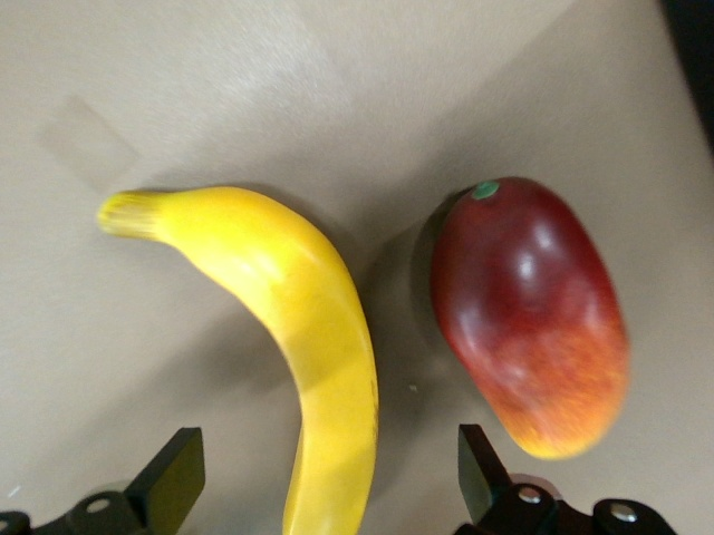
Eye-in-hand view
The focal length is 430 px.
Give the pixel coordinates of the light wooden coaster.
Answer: not in view
Locate the banana with one point.
Answer: (302, 301)
